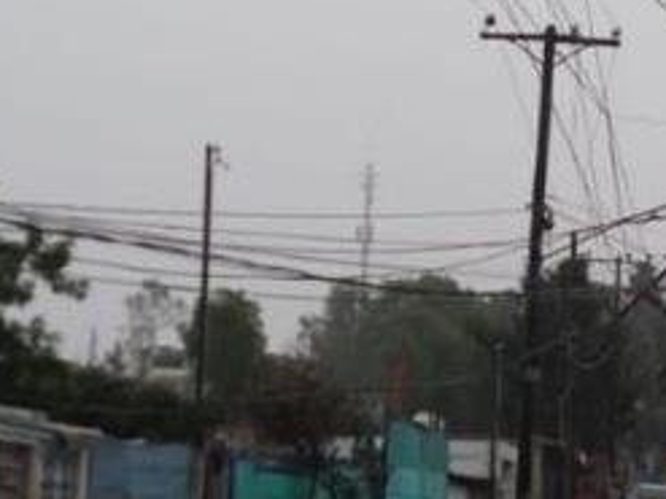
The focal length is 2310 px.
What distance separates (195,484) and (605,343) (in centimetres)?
1633

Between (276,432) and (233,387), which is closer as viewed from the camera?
(276,432)

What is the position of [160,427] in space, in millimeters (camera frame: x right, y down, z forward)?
(-3534, 3641, 47643)

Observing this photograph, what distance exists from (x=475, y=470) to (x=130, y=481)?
112 ft

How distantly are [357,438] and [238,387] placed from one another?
22.8 m

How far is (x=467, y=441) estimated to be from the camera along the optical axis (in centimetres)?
7601

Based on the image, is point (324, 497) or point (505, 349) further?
point (505, 349)

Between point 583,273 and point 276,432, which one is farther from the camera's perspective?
point 583,273

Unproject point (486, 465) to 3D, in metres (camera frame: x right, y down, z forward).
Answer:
(4.59, 6.43, 69.13)

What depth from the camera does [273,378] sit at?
49727 millimetres

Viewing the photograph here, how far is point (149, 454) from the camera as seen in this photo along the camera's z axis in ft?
123

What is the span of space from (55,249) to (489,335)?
28.4 metres

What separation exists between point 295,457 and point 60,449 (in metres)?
12.3

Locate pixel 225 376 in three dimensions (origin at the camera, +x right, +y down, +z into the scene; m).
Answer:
(-3.50, 4.11, 75.31)

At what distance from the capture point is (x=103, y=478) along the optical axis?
35520 mm

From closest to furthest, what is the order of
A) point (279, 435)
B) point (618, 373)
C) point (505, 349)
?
point (279, 435)
point (505, 349)
point (618, 373)

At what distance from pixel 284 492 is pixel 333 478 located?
1.59 meters

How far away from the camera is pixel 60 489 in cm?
3337

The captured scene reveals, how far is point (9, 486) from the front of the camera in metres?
31.5

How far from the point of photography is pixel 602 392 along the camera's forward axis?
7982 centimetres

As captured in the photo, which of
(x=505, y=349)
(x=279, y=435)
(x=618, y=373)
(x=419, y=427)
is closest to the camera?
(x=279, y=435)

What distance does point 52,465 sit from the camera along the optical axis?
33.0m

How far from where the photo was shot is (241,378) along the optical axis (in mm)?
73284
